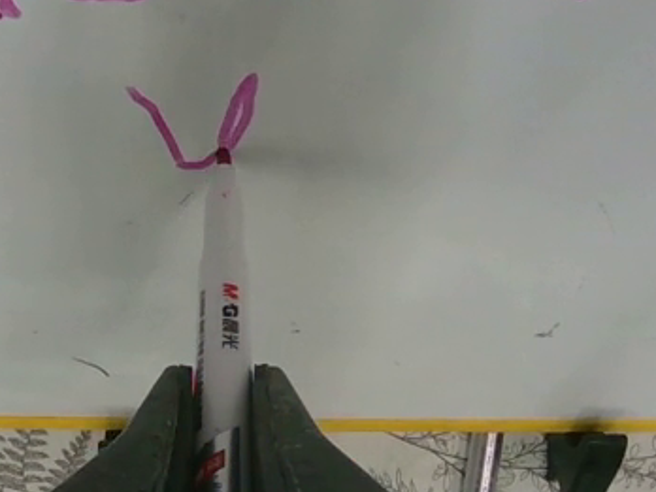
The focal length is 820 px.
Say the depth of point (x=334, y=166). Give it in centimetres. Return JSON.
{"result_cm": 19.0}
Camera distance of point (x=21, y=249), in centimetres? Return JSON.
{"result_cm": 20.1}
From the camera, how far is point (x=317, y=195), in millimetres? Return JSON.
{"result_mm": 195}
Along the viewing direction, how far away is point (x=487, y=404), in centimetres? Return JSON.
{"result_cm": 25.9}
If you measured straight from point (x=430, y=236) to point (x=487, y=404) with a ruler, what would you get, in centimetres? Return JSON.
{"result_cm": 7.7}
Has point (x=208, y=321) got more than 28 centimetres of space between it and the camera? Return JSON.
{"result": false}
